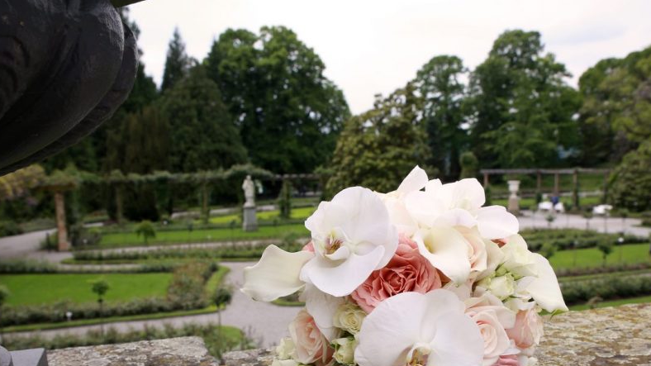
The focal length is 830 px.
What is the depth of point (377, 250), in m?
0.662
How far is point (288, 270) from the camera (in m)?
0.692
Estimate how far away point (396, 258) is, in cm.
68.1
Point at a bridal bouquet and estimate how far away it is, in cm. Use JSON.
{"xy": [406, 310], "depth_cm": 65.8}
